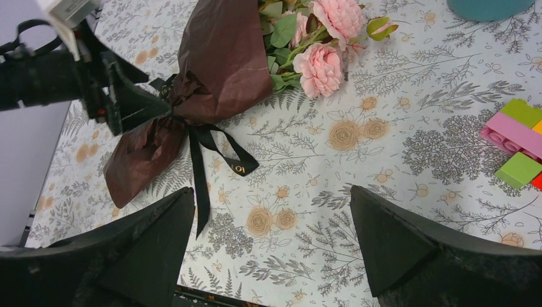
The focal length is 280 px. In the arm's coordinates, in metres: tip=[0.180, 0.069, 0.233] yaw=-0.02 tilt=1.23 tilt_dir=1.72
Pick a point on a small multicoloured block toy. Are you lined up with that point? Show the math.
Small multicoloured block toy: at (512, 129)
Spot straight below the gripper: (353, 222)
Error right in the image ~ 0.171 m
Error up in the image ~ 0.082 m
Image right, in the arm's axes = (cos(yaw), sin(yaw)) = (cos(-0.02), sin(-0.02)) = (1.000, -0.020)
Image up, in the arm's axes = (-sin(yaw), cos(yaw)) = (0.020, 1.000)
Move = error right * image right + error up * image up = 0.171 * (1.000, -0.020) + 0.082 * (0.020, 1.000) = (0.173, 0.079) m
Target = tip + move = (0.180, 0.069) + (0.173, 0.079) = (0.353, 0.148) m
Distance to move = sqrt(0.173**2 + 0.079**2) = 0.190 m
Lined up (within 0.02 m)? 0.190 >= 0.02, so no
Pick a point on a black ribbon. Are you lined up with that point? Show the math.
Black ribbon: at (243, 165)
Spot straight below the gripper: (353, 222)
Error right in the image ~ -0.158 m
Error up in the image ~ 0.091 m
Image right, in the arm's axes = (cos(yaw), sin(yaw)) = (cos(-0.02), sin(-0.02)) = (1.000, -0.020)
Image up, in the arm's axes = (-sin(yaw), cos(yaw)) = (0.020, 1.000)
Move = error right * image right + error up * image up = -0.158 * (1.000, -0.020) + 0.091 * (0.020, 1.000) = (-0.156, 0.094) m
Target = tip + move = (0.180, 0.069) + (-0.156, 0.094) = (0.024, 0.163) m
Distance to move = sqrt((-0.156)**2 + 0.094**2) = 0.182 m
Lined up (within 0.02 m)? 0.182 >= 0.02, so no
